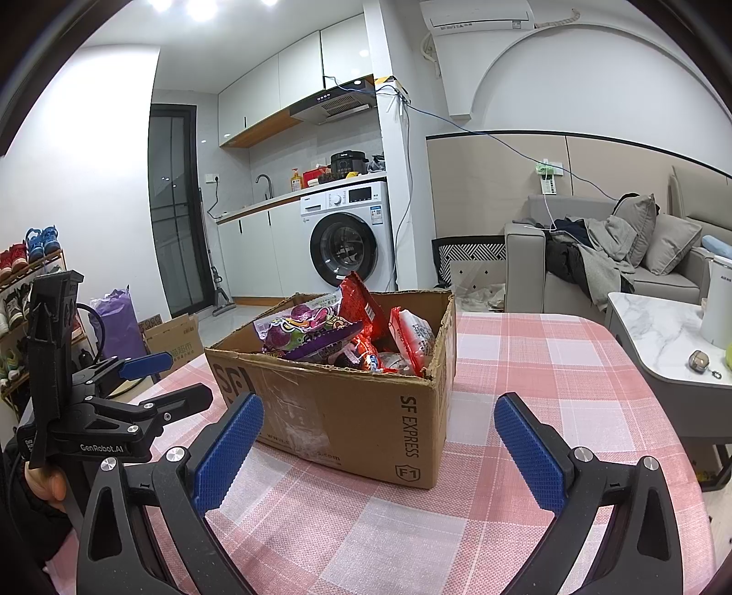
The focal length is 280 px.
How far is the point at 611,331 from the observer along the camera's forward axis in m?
0.72

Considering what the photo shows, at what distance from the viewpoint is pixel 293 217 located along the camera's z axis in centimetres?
218.9

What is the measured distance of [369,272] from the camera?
204.4cm

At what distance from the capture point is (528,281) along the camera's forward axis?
1.41m

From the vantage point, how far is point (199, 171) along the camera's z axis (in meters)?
2.24

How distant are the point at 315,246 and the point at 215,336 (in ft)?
3.84

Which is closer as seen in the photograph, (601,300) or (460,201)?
(601,300)

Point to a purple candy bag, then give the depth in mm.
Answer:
(306, 332), 217 mm

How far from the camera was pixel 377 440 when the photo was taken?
0.584 feet

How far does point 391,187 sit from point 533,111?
5.390ft

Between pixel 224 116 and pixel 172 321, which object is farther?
pixel 224 116

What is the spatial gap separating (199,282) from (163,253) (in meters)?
0.55

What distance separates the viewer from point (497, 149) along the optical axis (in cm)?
205.3

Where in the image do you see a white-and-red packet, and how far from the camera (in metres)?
(412,337), 0.244 metres

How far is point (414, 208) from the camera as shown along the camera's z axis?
6.246 ft

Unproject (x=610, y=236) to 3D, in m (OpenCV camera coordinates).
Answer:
(1.613, -0.559, 1.403)

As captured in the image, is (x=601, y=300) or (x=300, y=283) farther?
(x=300, y=283)

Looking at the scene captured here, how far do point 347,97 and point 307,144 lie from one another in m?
0.81

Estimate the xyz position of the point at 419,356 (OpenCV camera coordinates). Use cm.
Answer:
(3.4, 3.4, 23.5)

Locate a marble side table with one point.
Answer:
[659, 330]

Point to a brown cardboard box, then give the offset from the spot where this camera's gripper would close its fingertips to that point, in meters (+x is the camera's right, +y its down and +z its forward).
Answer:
(356, 412), offset (-0.015, 0.025, 0.044)

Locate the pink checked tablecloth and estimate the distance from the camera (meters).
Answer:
(549, 380), 0.288 meters
